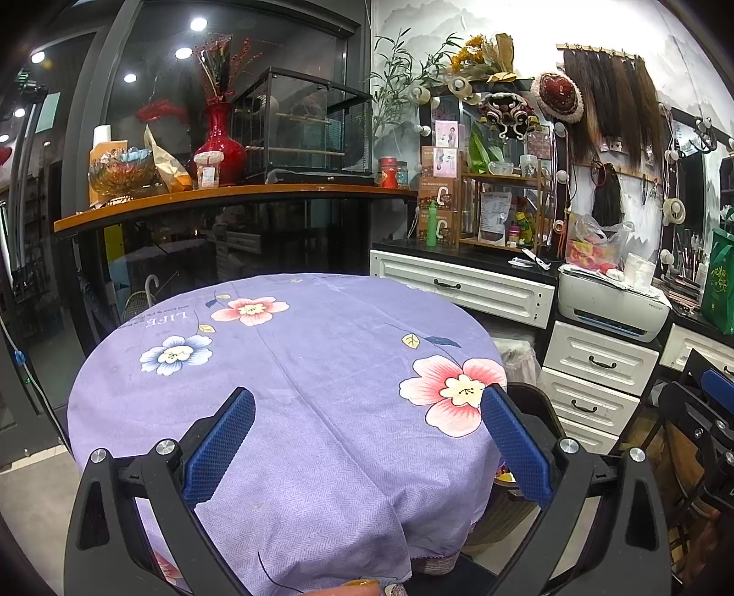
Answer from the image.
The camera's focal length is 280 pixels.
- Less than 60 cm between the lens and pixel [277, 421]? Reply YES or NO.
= YES
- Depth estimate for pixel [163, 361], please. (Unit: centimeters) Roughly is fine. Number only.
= 35
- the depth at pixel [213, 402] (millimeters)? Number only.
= 289
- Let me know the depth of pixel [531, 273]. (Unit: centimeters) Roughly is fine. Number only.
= 81
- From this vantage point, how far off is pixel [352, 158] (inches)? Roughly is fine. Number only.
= 58
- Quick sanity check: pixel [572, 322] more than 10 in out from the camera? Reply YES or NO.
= YES
